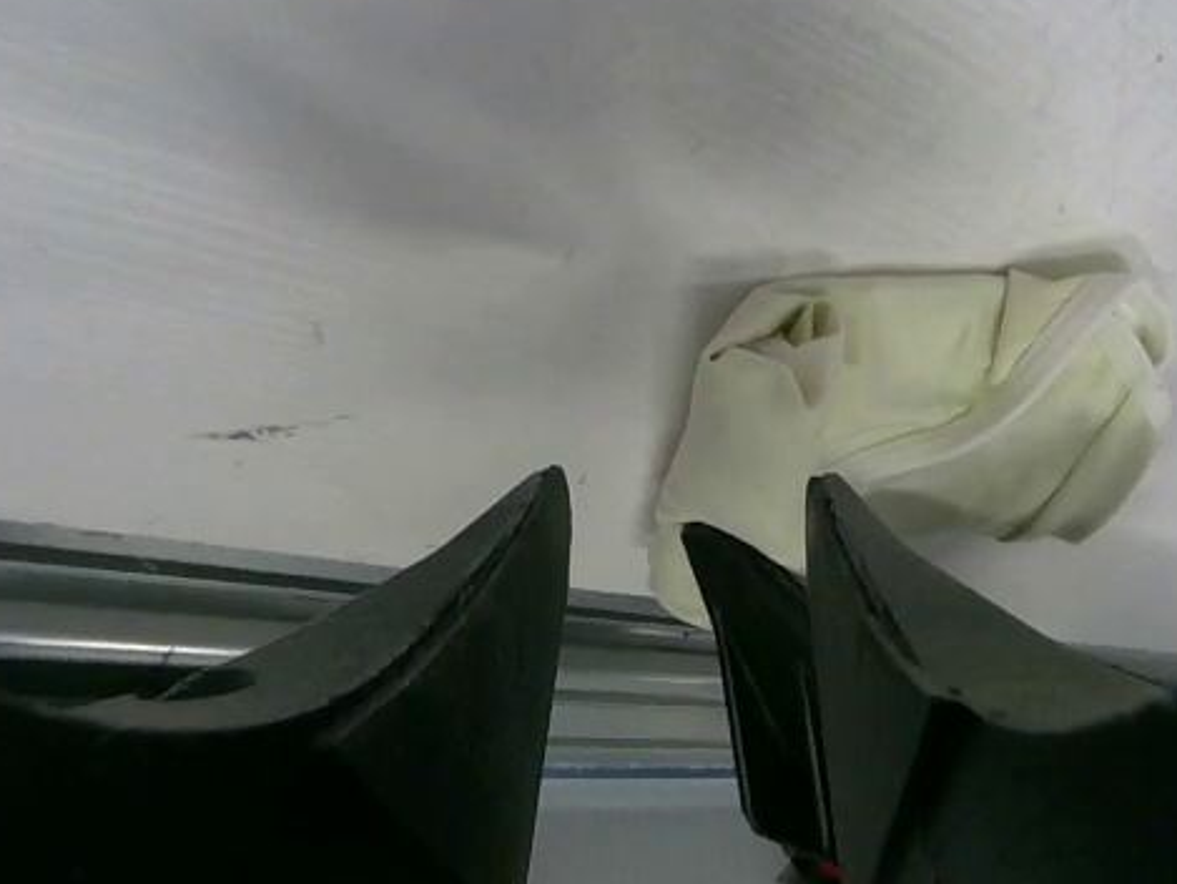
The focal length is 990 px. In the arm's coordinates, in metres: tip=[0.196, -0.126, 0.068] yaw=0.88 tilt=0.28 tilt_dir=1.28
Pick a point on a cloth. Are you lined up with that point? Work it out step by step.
Cloth: at (995, 403)
Spot straight below the gripper: (626, 261)
Offset right in the image ~ 0.084 m
Offset up in the image ~ -0.053 m
Image right, in the arm's axes = (cos(yaw), sin(yaw)) = (cos(0.88), sin(0.88)) = (0.637, 0.771)
Image up, in the arm's axes = (-sin(yaw), cos(yaw)) = (-0.771, 0.637)
Move = offset right * image right + offset up * image up = 0.084 * (0.637, 0.771) + (-0.053) * (-0.771, 0.637) = (0.094, 0.031) m
New position = tip + move = (0.196, -0.126) + (0.094, 0.031) = (0.290, -0.095) m
Distance to move = sqrt(0.094**2 + 0.031**2) = 0.099 m
Lined up (within 0.02 m)? 0.099 >= 0.02, so no
